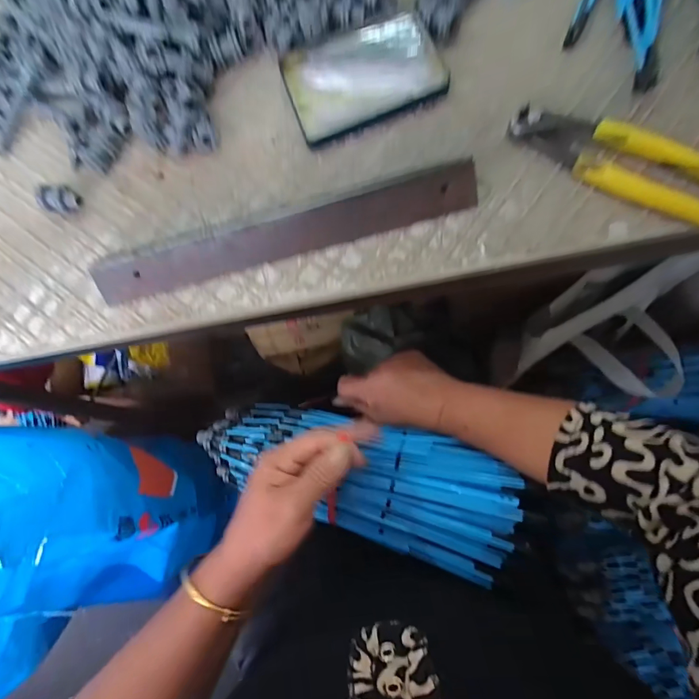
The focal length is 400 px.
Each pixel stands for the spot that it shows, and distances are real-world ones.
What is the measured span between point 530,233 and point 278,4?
300 mm

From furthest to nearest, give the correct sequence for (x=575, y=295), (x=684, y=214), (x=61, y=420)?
(x=61, y=420), (x=575, y=295), (x=684, y=214)

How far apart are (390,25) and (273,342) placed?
0.703 m

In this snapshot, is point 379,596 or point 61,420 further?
point 61,420

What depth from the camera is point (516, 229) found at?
1.084ft

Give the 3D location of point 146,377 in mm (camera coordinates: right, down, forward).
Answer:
(-512, 76, 986)

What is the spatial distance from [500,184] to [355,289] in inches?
5.53

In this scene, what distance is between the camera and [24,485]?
319 millimetres

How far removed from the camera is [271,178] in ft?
1.217

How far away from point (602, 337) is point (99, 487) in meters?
0.847

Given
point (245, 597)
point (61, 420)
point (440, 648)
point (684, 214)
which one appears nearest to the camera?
point (245, 597)

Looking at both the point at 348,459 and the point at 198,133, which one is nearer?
the point at 348,459

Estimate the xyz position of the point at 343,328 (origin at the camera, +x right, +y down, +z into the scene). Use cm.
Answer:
(-1.8, -4.3, 98.8)

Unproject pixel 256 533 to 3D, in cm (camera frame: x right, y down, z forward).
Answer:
(-6.4, 12.7, 26.2)

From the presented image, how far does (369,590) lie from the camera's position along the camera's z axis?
1.264ft

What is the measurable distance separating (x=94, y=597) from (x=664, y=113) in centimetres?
86.6

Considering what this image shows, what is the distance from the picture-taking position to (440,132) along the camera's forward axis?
0.364 metres

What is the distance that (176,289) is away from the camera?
1.135 ft

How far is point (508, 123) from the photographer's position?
35.3 centimetres

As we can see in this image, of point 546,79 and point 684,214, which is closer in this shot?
point 684,214

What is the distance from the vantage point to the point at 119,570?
592 mm

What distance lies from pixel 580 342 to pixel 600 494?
1.311 ft

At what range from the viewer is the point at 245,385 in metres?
1.078
